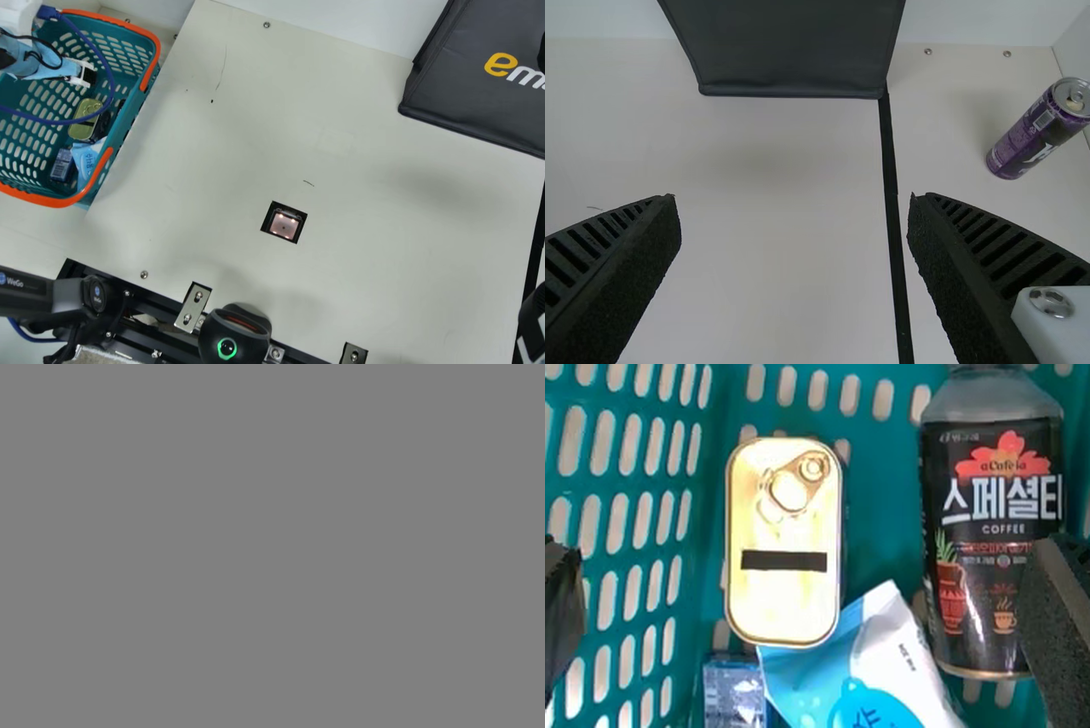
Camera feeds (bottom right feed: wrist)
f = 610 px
[request] How long is the gold tin seen at (785, 543) from one end to the other?
[A] 0.057 metres
[B] 0.309 metres
[C] 0.100 metres
[D] 0.176 metres
[reply] C
[request] How broad is the gold tin seen at (785, 543)?
[A] 0.031 metres
[B] 0.056 metres
[C] 0.018 metres
[D] 0.010 metres
[reply] B
[request] What distance is the coffee bottle seen at (993, 526) from the camera at?
[A] 0.133 metres
[B] 0.067 metres
[C] 0.265 metres
[reply] C
